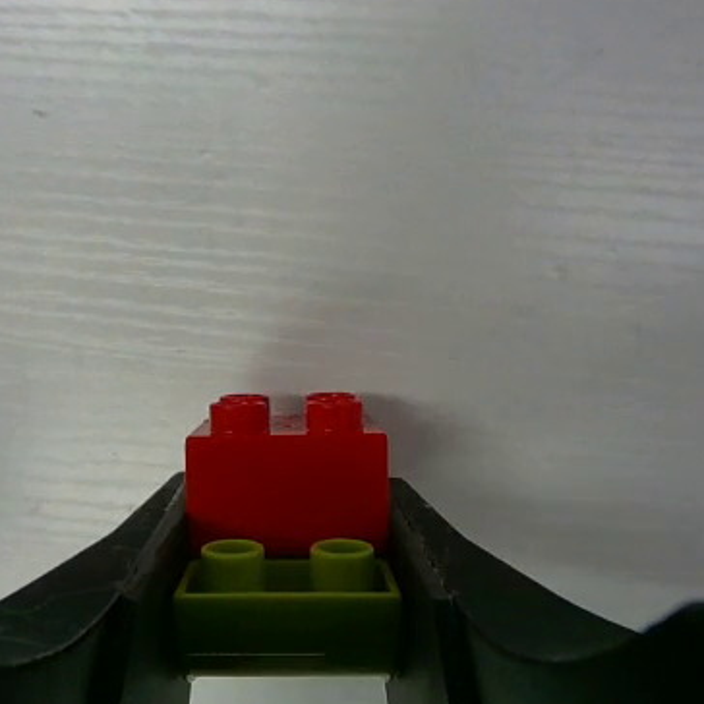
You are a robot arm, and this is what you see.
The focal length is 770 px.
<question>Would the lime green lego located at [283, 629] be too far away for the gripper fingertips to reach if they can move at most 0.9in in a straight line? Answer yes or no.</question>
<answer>Yes.</answer>
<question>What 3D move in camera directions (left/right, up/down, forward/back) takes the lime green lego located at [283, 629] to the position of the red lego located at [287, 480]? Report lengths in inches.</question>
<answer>0.0in to the right / 0.8in up / 0.6in forward.</answer>
